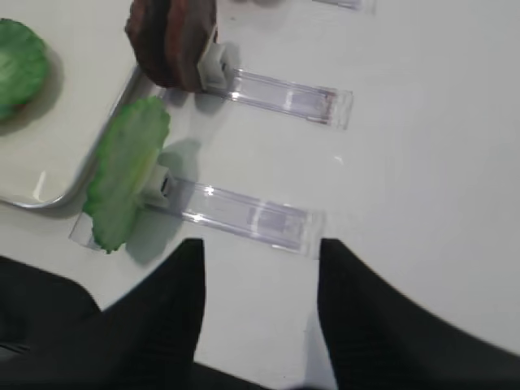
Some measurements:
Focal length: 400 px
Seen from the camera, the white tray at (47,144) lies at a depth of 0.363 m.
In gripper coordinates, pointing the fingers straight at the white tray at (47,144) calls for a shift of 0.193 m to the left and 0.033 m down.
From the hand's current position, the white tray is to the left.
